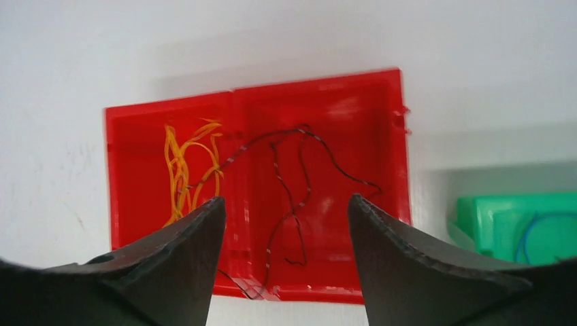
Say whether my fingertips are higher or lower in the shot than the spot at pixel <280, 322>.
Higher.
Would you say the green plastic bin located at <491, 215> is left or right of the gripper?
Right.
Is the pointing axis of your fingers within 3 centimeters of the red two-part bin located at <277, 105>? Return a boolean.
True
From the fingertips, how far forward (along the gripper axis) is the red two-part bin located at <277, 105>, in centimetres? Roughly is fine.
~9 centimeters.
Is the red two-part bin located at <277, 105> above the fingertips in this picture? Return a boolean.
True.
